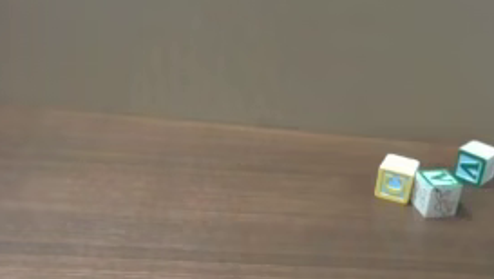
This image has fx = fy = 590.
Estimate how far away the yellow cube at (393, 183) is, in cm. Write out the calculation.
Real size ≈ 4.0 cm
Opposite edges: (389, 200), (401, 157)
Apparent size = √((401 - 389)² + (200 - 157)²) = 45 px
Distance from the camera = focal length × real size / apparent size = 590 × 4.0 / 45 = 52.4 cm
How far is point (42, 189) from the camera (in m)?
0.490
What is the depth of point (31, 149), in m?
0.552
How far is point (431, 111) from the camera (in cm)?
62.2
